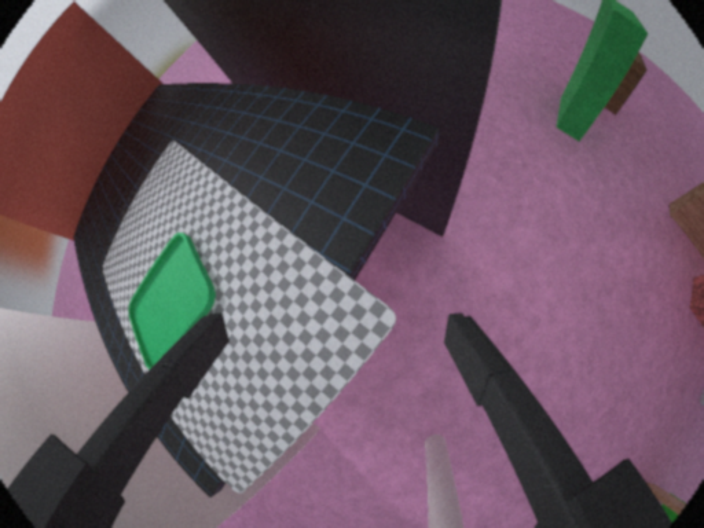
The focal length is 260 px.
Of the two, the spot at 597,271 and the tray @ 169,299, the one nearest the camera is the tray @ 169,299.
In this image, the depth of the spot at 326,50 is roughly fifteen inches.
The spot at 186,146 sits twelve inches from the camera.
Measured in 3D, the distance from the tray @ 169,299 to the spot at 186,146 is nine inches.
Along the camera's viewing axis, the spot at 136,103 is seventeen inches out.
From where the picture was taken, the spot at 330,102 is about ten inches away.
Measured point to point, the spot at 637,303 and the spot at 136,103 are eighty-eight inches apart.
